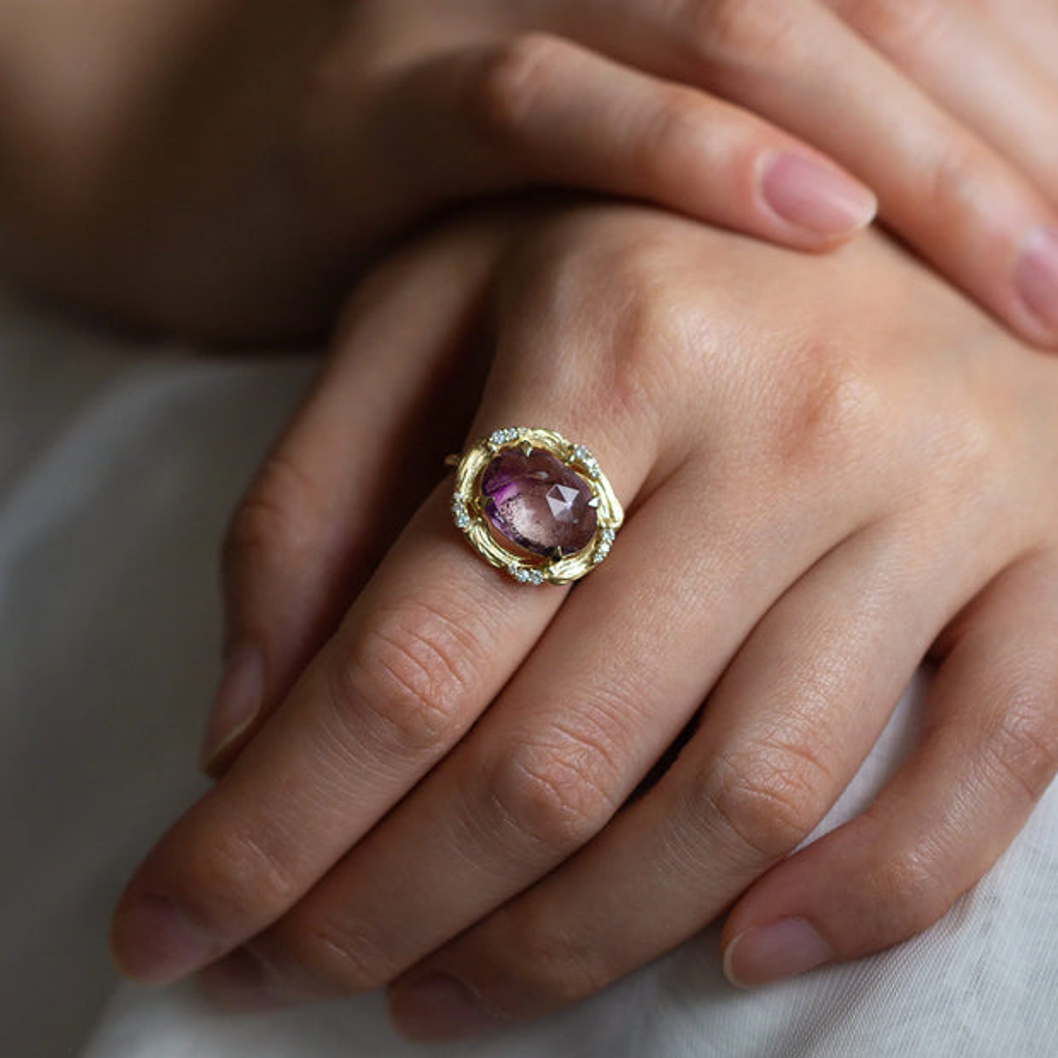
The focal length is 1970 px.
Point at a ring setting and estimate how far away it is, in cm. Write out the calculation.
Location: (534, 505)
Opposite edges: (458, 456), (608, 553)
Span in pixels = √((608 − 458)² + (553 − 456)²) = 179 px
Actual span ≈ 1.9 cm
Depth = focal length × actual span ÷ span in pixels = 1970 × 1.9 ÷ 179 = 20.9 cm
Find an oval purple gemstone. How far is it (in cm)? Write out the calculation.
Location: (538, 502)
Opposite edges: (488, 465), (589, 543)
Span in pixels = √((589 − 488)² + (543 − 465)²) = 128 px
Actual span ≈ 1.4 cm
Depth = focal length × actual span ÷ span in pixels = 1970 × 1.4 ÷ 128 = 21.5 cm
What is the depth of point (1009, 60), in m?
0.244
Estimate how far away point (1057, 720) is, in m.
0.208
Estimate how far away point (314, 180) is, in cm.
26.4
